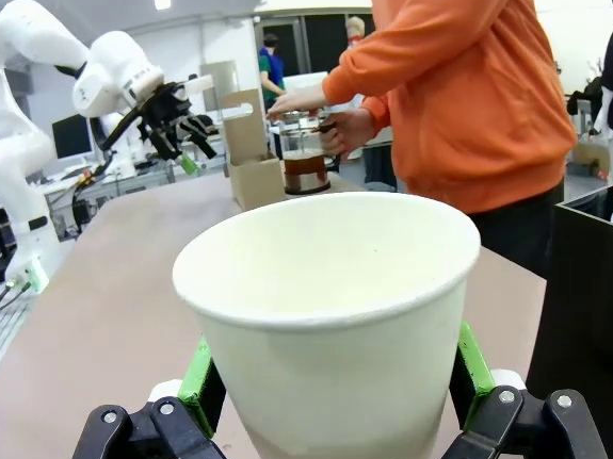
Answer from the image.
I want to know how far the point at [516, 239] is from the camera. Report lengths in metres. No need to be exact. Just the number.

0.58

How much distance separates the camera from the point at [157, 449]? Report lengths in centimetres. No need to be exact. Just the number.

9

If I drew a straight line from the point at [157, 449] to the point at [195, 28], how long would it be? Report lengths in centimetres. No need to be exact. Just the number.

661

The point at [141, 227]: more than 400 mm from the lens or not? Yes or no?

yes

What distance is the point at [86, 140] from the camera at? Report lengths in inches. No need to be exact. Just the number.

108

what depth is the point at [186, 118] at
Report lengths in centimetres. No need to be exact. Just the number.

73

